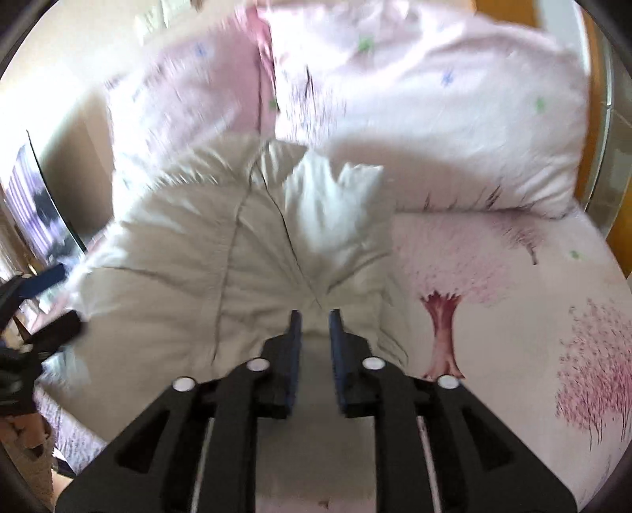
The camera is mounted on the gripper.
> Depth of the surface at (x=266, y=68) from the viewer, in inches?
12.4
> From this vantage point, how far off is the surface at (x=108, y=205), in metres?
0.652
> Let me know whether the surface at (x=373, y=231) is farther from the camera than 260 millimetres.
No
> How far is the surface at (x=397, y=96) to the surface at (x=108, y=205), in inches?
38.0
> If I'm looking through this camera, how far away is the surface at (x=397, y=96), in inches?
9.4
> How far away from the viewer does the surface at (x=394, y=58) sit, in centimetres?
21.3
